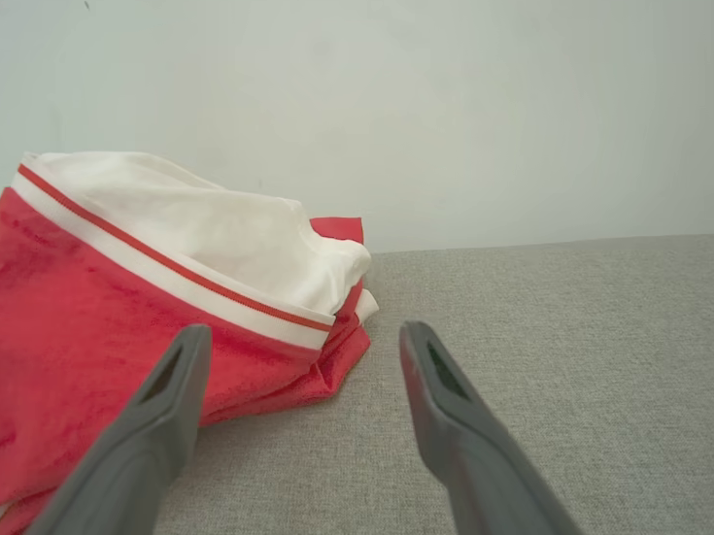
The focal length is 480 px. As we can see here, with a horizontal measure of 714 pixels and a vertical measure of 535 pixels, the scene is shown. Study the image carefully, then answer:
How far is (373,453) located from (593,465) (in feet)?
0.312

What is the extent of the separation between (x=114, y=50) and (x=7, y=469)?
51.3cm

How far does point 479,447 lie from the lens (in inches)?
3.03

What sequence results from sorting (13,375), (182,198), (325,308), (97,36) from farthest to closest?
(97,36) > (325,308) > (182,198) > (13,375)

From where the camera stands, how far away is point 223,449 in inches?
8.77

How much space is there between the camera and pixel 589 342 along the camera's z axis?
281mm

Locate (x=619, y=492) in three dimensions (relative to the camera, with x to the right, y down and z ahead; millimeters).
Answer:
(108, 92, 190)

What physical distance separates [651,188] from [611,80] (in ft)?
0.419

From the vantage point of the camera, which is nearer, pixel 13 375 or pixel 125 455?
pixel 125 455

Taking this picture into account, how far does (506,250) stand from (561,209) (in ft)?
0.592

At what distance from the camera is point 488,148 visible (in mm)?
548

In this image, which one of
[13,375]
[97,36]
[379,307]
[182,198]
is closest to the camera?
[13,375]

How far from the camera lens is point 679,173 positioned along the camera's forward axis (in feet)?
1.785

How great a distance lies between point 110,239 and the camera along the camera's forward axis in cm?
18.7

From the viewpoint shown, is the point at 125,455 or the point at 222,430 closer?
the point at 125,455

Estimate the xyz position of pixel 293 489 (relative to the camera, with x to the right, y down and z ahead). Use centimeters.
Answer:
(-2.7, 9.8, 19.9)

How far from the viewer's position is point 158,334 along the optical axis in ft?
0.618

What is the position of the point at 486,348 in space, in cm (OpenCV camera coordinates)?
(7.6, 4.8, 28.2)

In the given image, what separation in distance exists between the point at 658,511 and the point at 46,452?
23.2 centimetres

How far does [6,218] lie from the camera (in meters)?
0.181

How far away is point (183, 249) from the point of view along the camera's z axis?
197 millimetres

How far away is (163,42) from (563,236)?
0.498 m

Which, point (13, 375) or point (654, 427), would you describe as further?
point (654, 427)
